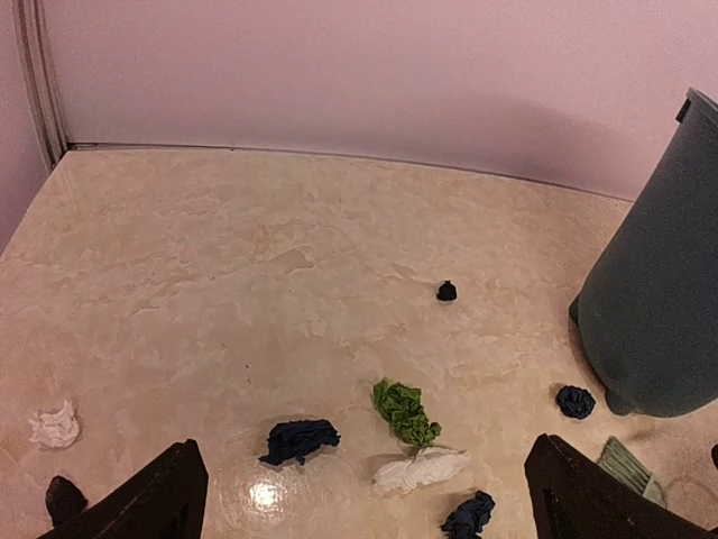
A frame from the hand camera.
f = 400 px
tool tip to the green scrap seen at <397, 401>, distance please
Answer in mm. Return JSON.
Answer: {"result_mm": 213}
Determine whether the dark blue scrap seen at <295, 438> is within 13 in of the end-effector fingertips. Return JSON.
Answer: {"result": true}
